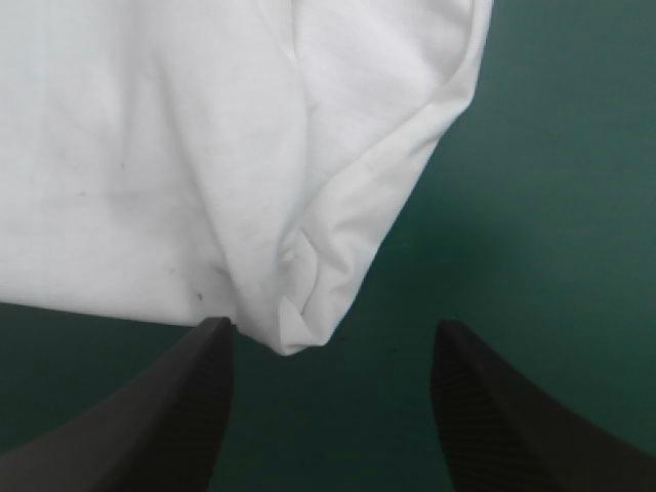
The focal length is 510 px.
Operator: fingers to the teal-green cover seen at 555,154 how far
A) 71 mm B) 150 mm C) 103 mm
Robot: C) 103 mm
